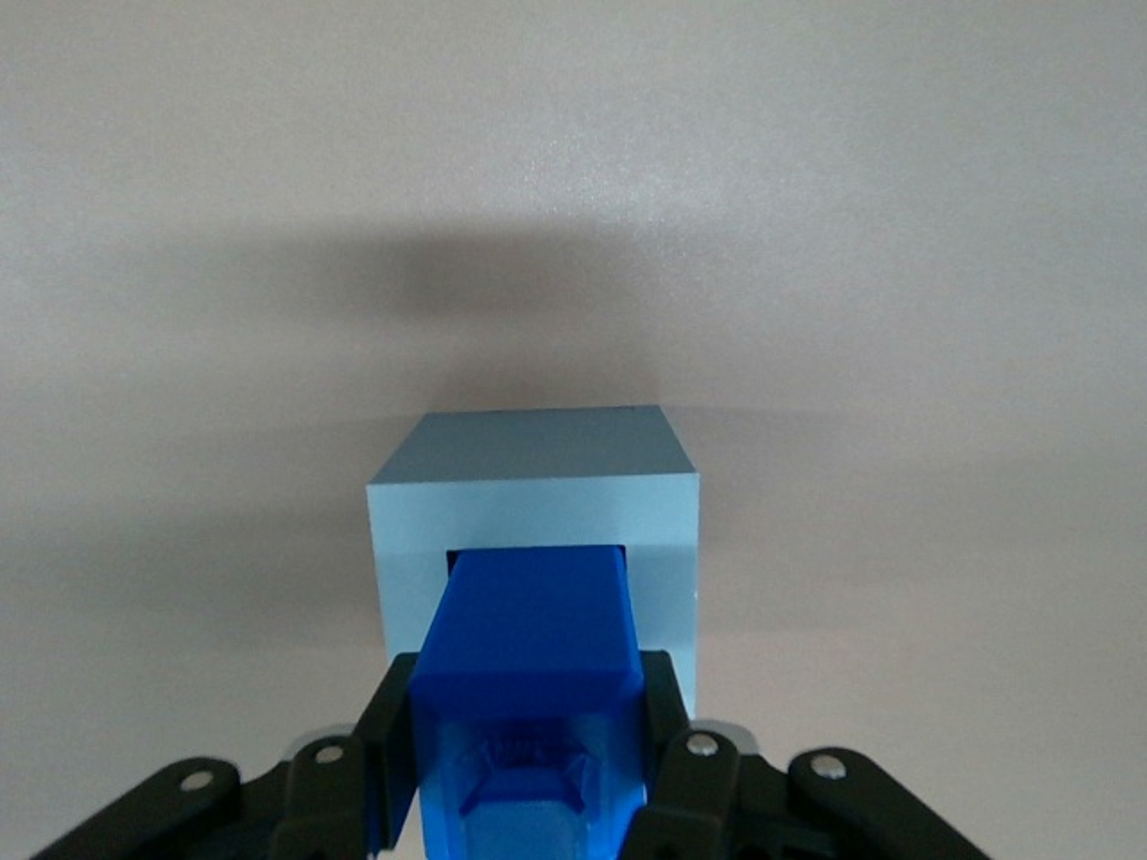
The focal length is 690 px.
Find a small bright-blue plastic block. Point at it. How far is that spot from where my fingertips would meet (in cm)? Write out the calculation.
Where the fingertips would meet: pixel (538, 668), depth ~ 15.5 cm
Small bright-blue plastic block: pixel (527, 685), depth ~ 12.1 cm
Ahead = object depth - fingertip depth = 12.1 - 15.5 = -3.4 cm
Right of the fingertips ~ 0.0 cm
Down from the fingertips ~ -0.9 cm
Straight-line distance = sqrt(ahead**2 + right**2 + down**2) = sqrt((-3.4)**2 + 0.0**2 + (-0.9)**2) = 3.5 cm
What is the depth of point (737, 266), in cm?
24.2
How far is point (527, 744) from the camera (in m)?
0.119
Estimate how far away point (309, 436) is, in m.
0.255
